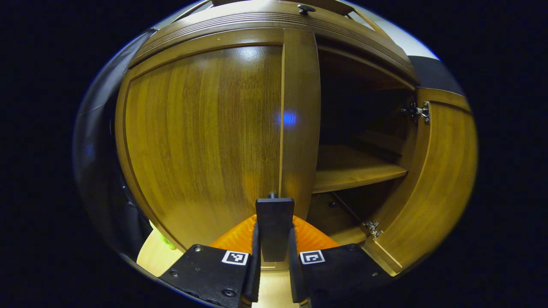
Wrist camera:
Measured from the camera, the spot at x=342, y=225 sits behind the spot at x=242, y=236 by 25.8 cm.
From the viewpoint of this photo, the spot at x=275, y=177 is 13.1 cm away.
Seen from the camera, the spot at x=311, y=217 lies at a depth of 40.5 cm.
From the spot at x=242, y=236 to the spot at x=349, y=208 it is 45.5 cm.
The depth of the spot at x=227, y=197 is 13.5 cm.
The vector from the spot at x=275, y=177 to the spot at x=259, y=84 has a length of 9.9 cm.
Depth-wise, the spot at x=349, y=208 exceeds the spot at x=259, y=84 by 30.4 cm.
